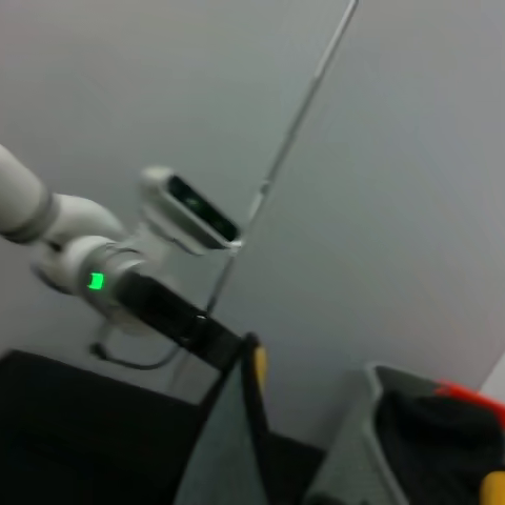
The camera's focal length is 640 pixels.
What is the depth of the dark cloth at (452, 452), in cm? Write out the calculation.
Real size ≈ 12.7 cm
Edges: (381, 446), (503, 457)
Size in the image = √((503 − 381)² + (457 − 446)²) = 122 px
Depth = focal length × real size / size in the image = 640 × 12.7 / 122 = 66.6 cm
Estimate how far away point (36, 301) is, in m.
0.768
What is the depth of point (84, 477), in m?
0.647
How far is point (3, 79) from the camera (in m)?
0.674
